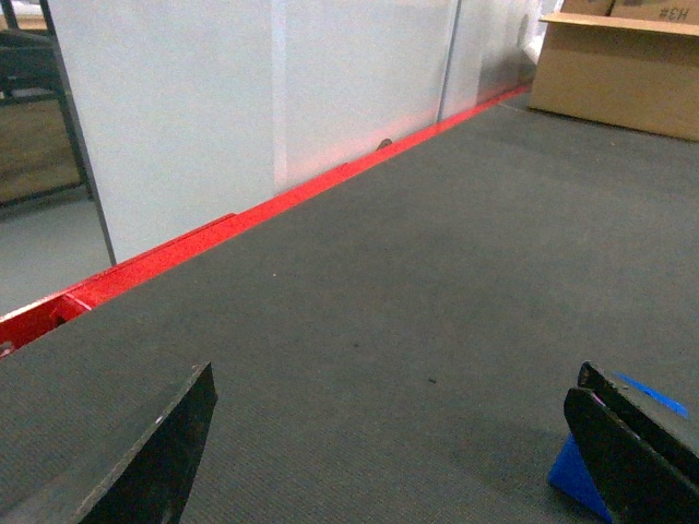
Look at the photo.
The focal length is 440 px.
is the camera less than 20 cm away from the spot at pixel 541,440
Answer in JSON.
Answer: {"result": false}
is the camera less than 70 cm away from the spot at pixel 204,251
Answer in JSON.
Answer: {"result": true}
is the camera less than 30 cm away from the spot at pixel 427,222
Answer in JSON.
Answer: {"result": false}
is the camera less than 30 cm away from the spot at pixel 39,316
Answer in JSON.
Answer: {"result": false}
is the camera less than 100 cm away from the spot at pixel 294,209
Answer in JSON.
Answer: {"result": true}
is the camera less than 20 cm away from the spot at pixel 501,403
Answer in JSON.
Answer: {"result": false}
